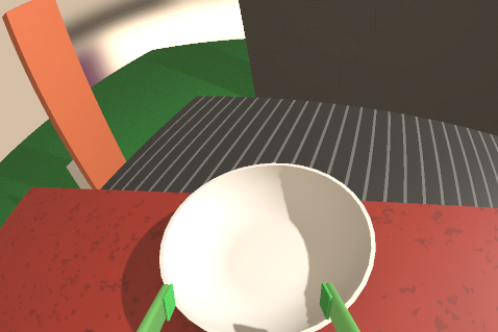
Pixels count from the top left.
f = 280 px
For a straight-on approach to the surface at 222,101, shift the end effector one inch to the left and six inches up.
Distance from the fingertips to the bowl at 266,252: three inches.
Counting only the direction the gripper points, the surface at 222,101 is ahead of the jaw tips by thirteen inches.
